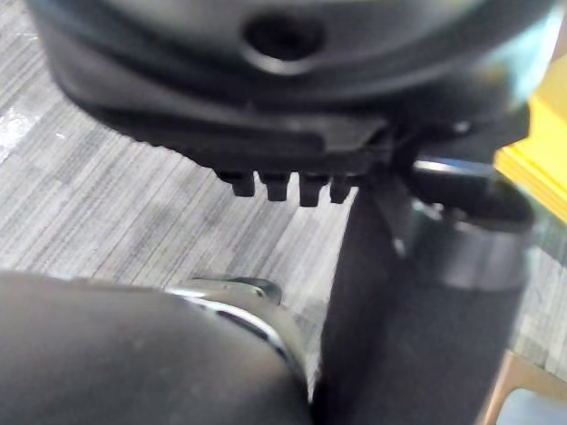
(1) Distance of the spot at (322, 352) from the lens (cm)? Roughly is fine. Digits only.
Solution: 7
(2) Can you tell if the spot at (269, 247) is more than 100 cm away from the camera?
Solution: No.
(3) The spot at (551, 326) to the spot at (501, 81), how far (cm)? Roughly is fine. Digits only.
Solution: 101
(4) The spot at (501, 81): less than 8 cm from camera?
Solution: Yes.
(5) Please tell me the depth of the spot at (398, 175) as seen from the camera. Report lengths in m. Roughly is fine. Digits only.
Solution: 0.05
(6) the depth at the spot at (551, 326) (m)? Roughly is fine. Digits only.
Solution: 0.68
